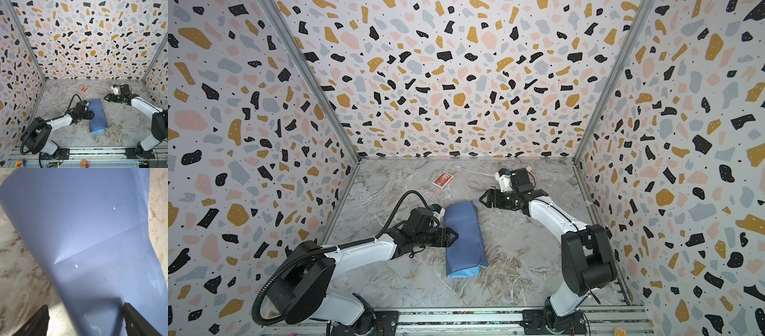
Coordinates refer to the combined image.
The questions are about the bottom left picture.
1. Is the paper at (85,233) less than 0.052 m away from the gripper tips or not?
No.
